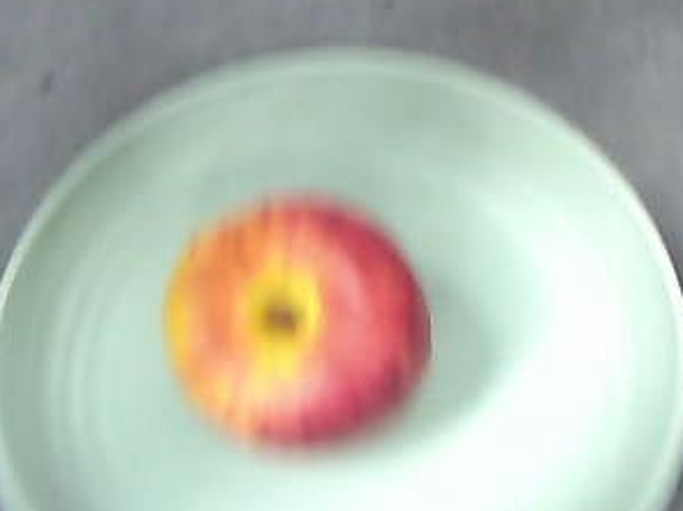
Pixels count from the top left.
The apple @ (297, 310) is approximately 69 mm in width.
